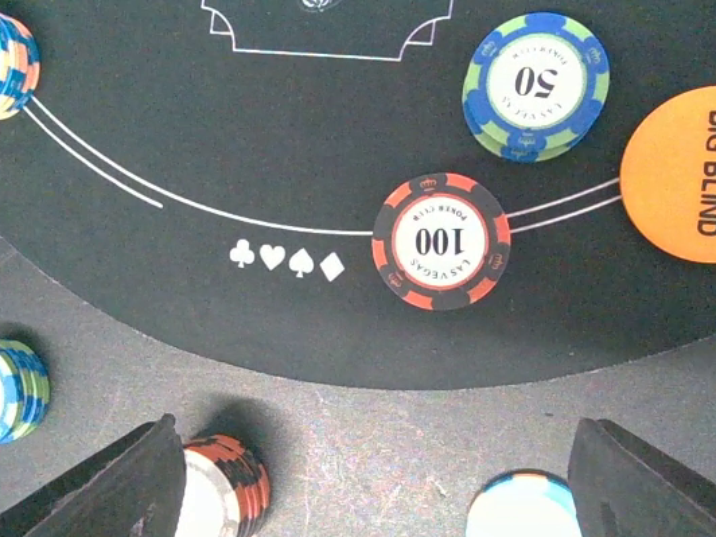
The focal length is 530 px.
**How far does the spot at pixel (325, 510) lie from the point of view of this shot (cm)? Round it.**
Maybe 18 cm.

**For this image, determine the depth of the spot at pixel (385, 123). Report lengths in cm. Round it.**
Estimated at 17 cm.

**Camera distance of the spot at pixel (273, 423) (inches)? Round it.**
About 7 in from the camera.

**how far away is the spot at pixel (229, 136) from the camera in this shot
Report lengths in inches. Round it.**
7 in.

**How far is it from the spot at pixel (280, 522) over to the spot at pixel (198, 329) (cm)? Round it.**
Straight line: 7 cm.

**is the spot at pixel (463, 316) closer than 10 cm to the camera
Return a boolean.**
False

